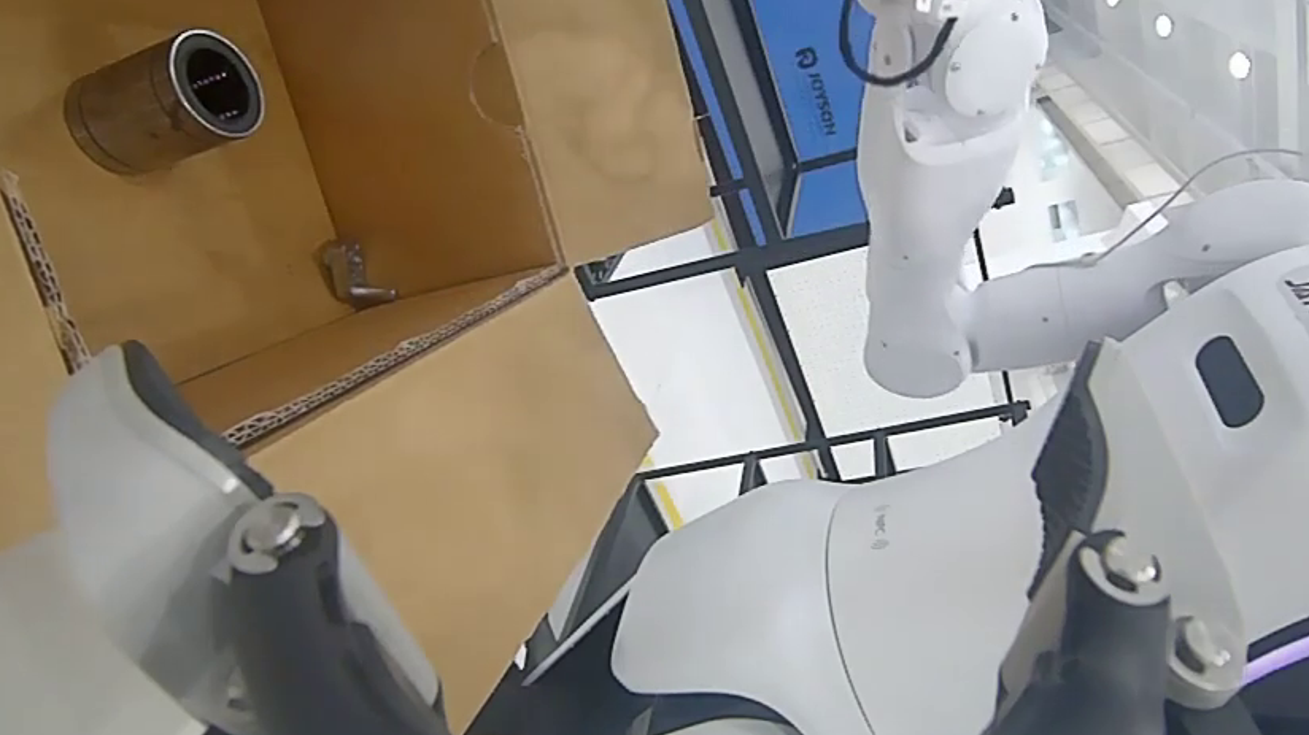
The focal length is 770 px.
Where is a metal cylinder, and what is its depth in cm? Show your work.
Pixel: (188, 94)
Endpoints: (74, 140), (253, 69)
Span in the image = √((253 − 74)² + (140 − 69)²) = 193 px
Real span ≈ 8.6 cm
Depth = focal length × real span ÷ span in the image = 770 × 8.6 ÷ 193 = 34.3 cm
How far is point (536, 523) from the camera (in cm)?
33.6
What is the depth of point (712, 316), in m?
3.168
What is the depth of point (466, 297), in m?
0.422
